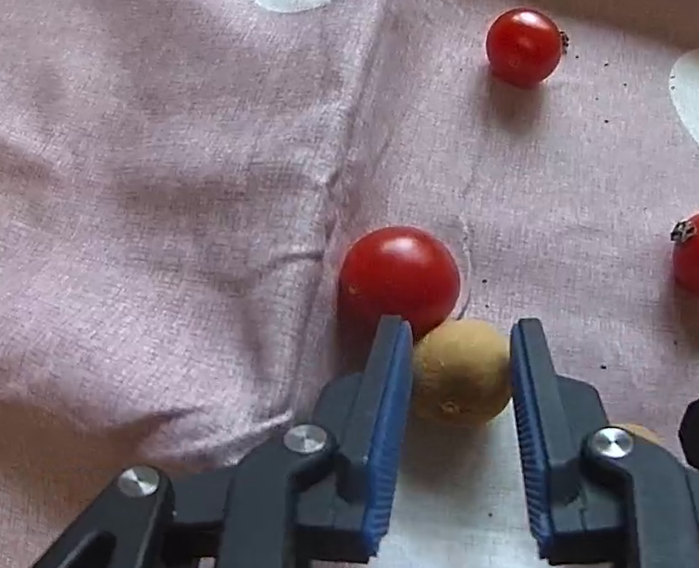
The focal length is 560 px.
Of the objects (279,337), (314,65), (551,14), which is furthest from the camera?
(551,14)

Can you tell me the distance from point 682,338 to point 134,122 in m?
0.18

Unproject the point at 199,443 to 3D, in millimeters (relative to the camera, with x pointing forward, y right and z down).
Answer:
(101, -29, 31)

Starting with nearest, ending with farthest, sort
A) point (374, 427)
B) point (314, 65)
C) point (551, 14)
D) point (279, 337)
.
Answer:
point (374, 427), point (279, 337), point (314, 65), point (551, 14)

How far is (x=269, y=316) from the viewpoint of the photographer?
115mm

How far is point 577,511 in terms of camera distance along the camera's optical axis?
7.1 centimetres

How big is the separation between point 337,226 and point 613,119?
0.382ft

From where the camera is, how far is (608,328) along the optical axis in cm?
14.9

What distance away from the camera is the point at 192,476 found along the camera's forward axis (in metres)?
0.09

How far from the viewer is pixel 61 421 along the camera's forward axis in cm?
10.8

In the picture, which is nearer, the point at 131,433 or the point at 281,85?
the point at 131,433

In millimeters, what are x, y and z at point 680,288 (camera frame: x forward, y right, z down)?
(154, 103, 4)

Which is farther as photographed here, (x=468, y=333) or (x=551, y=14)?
(x=551, y=14)

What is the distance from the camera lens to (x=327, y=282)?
0.13 metres

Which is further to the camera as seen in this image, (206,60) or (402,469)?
(206,60)

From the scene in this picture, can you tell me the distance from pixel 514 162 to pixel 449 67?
43 millimetres

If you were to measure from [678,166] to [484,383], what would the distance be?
0.12 metres

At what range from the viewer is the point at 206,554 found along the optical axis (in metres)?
0.08

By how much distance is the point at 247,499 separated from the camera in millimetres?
75

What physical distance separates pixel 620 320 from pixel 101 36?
0.20 meters

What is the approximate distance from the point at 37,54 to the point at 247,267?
0.13 m

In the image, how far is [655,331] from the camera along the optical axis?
5.87 inches

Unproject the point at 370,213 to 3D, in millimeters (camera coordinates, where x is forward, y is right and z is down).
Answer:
(154, 6, -19)
